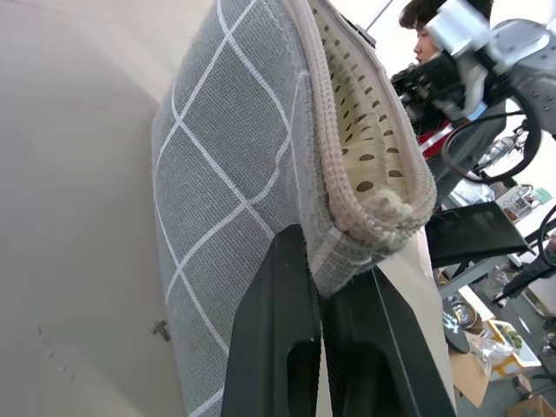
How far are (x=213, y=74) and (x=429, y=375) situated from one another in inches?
4.50

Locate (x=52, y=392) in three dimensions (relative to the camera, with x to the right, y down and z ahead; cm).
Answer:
(-7.1, 5.7, 10.7)

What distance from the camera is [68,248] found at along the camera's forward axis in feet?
0.450

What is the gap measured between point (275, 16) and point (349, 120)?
0.128 feet

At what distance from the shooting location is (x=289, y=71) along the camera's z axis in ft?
0.327

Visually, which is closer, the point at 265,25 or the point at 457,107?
the point at 265,25

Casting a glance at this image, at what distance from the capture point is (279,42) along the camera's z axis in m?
0.105

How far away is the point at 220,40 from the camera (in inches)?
4.83

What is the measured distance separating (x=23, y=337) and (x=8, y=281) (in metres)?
0.022

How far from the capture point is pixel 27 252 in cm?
12.8

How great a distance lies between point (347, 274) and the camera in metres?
0.065

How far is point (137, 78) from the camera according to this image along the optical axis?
0.266m

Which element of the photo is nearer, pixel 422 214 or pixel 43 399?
pixel 422 214

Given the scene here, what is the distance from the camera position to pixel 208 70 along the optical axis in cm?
12.6

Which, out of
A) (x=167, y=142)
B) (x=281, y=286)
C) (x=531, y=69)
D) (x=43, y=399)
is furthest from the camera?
(x=531, y=69)

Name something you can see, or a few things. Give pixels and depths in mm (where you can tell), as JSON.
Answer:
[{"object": "pouch", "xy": [234, 174], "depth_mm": 119}, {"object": "person", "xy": [426, 27]}]

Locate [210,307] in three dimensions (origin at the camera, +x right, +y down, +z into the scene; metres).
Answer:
(-0.023, 0.033, 0.116)

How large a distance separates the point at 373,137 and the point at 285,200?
0.031 meters
